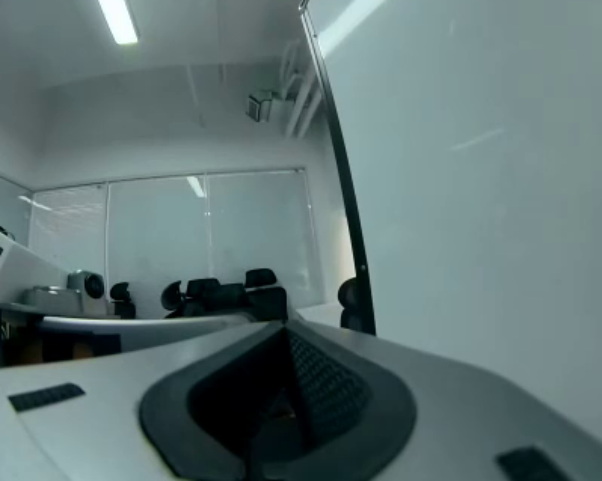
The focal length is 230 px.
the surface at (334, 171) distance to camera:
2.578 meters.
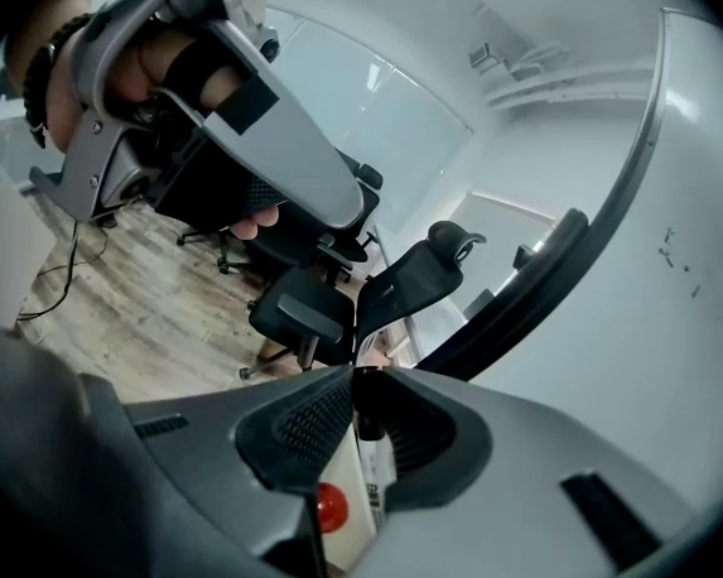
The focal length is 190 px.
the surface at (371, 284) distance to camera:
1.073 meters.
